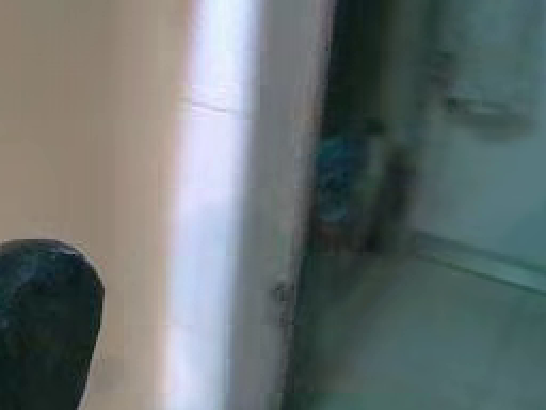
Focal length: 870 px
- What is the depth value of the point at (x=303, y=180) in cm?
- 101.6 cm
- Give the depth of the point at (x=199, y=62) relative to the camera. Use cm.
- 89.6 cm
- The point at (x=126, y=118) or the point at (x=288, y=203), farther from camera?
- the point at (x=288, y=203)
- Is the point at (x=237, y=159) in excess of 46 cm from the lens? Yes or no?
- yes
